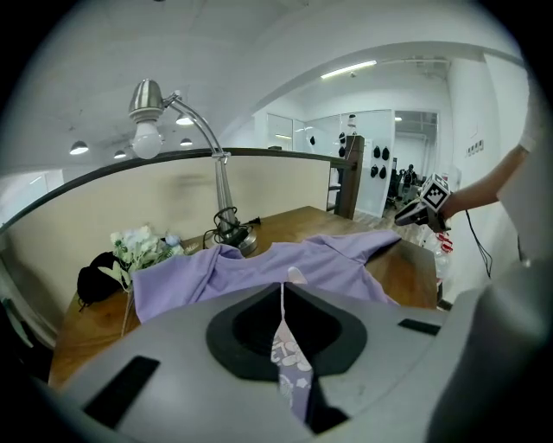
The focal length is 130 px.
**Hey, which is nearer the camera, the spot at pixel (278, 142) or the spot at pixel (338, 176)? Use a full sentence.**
Between the spot at pixel (278, 142) and the spot at pixel (338, 176), the lens is nearest to the spot at pixel (338, 176).

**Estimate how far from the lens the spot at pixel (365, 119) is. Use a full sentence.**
The z-distance from the camera to the spot at pixel (365, 119) is 2191 millimeters.

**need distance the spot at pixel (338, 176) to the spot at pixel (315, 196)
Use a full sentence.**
Taking depth into account, the spot at pixel (338, 176) and the spot at pixel (315, 196) are 485 millimeters apart.

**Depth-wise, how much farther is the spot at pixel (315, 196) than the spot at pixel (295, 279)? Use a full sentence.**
The distance from the camera to the spot at pixel (315, 196) exceeds that to the spot at pixel (295, 279) by 490 millimeters.

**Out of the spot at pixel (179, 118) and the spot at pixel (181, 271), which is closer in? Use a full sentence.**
Between the spot at pixel (179, 118) and the spot at pixel (181, 271), the lens is nearest to the spot at pixel (181, 271).

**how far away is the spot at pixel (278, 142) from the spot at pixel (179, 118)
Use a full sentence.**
Between the spot at pixel (179, 118) and the spot at pixel (278, 142), the distance is 2634 millimeters.

